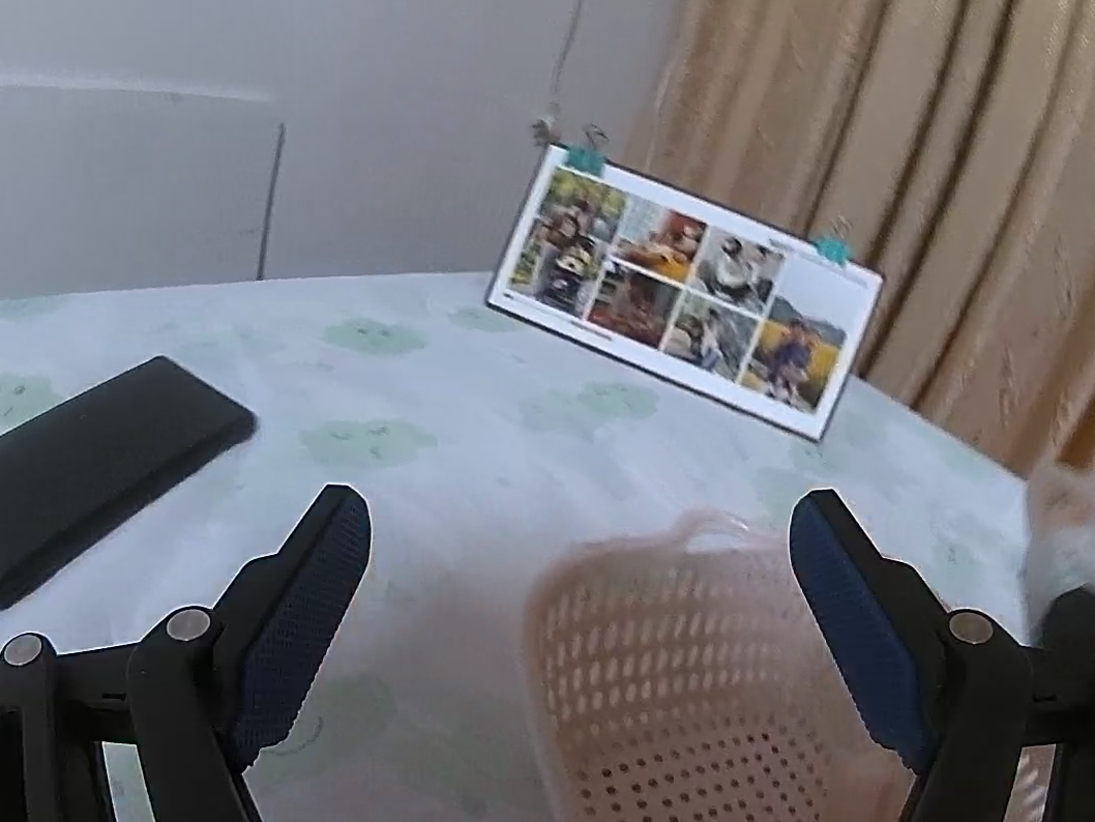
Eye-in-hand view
Question: Pulled directly away from the camera, would the photo collage card located at <663, 281> lead the way ahead of the black phone located at <70, 468>?
a: no
b: yes
Answer: b

Question: Reading the photo left to right like a line of English text, do you come to the black phone located at <70, 468> before or after the photo's centre?
a: before
b: after
Answer: a

Question: In the picture, if the photo collage card located at <663, 281> slid a little to the right, would the sideways gap between the photo collage card located at <663, 281> and the black phone located at <70, 468> widen?
a: yes
b: no
Answer: a

Question: Starting a slow downward pan at the top of the picture, which would a viewer see before the other: the black phone located at <70, 468> or the photo collage card located at <663, 281>?
a: the black phone
b: the photo collage card
Answer: b

